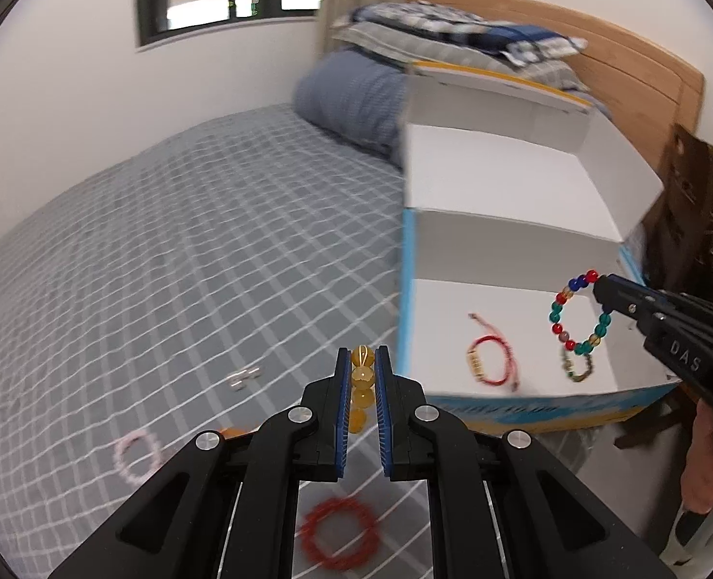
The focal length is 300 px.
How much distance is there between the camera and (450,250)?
0.378m

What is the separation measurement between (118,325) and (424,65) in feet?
2.073

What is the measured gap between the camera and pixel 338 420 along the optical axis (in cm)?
7.5

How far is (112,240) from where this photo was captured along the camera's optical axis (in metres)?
0.520

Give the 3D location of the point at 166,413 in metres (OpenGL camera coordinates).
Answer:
(-0.219, -0.142, -0.270)

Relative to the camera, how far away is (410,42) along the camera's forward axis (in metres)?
0.556

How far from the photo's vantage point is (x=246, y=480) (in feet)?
0.158

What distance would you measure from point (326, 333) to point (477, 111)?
0.431 metres

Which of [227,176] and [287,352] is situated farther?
[227,176]

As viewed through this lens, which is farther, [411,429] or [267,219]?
[267,219]

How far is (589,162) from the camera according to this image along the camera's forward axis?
1.230ft

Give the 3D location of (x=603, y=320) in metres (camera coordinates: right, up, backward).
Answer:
(0.173, -0.022, -0.155)

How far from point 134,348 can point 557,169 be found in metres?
0.716

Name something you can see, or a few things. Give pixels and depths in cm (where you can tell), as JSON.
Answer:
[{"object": "dark bead bracelet", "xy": [579, 365]}, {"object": "open white box", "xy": [518, 352], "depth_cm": 33.6}, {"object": "grey checked bedspread", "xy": [169, 259], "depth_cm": 47.0}, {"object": "red bead bracelet", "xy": [340, 534]}, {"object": "red cord bracelet", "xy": [492, 357]}, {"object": "yellow bead bracelet", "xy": [362, 379]}]

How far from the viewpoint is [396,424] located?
0.072 meters

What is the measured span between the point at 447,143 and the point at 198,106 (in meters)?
0.929

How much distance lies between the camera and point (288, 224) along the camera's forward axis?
539 mm

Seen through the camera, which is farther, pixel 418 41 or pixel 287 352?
pixel 418 41
